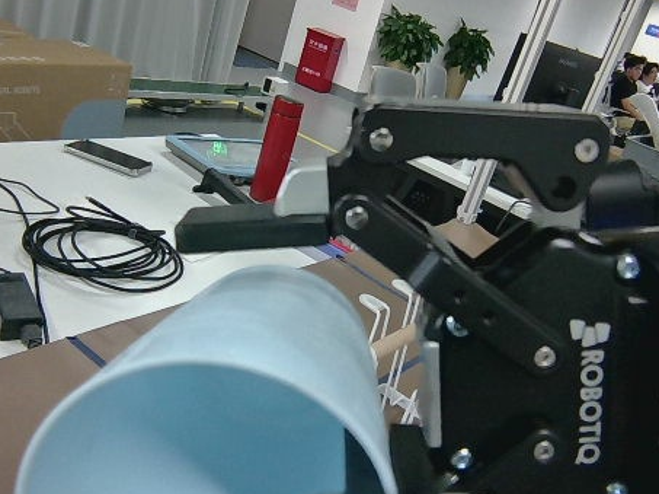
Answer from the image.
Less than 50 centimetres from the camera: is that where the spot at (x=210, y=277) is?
no
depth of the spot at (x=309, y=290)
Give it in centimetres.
18.3 centimetres or so.
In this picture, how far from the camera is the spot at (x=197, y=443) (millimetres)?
It's about 182 millimetres away.
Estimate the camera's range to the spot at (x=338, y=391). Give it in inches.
The spot at (x=338, y=391) sits about 5.3 inches away.
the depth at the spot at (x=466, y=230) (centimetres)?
Looks like 138.5 centimetres.
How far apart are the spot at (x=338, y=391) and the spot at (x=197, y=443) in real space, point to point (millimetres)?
Straight line: 66 millimetres.
